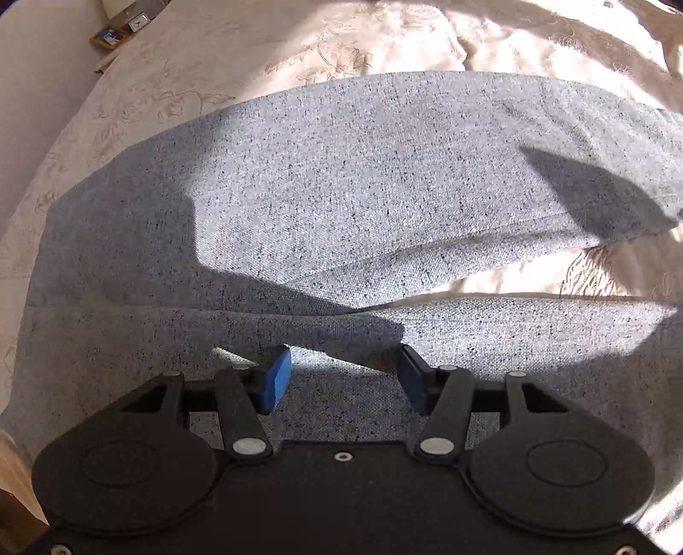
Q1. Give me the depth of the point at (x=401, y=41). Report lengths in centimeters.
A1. 25.1 centimeters

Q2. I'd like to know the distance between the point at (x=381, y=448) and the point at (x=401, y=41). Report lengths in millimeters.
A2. 339 millimeters

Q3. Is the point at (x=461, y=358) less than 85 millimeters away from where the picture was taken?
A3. no

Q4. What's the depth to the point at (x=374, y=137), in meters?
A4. 0.202 meters

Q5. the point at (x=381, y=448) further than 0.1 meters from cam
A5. no

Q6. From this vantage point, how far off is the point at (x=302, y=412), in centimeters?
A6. 14.3 centimeters

